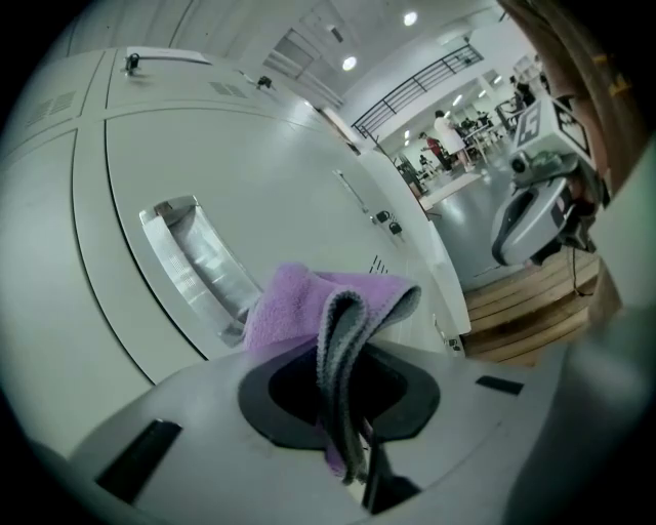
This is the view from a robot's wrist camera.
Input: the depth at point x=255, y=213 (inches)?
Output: 4.8 inches from the camera.
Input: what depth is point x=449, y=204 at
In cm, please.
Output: Looks like 202.7 centimetres.
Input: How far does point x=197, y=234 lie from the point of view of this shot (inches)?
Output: It's roughly 3.3 inches from the lens.
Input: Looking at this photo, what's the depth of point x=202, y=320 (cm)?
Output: 6.9 centimetres, roughly.
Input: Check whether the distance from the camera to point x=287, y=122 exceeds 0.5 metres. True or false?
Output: false
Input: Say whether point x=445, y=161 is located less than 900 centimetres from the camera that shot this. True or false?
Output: true
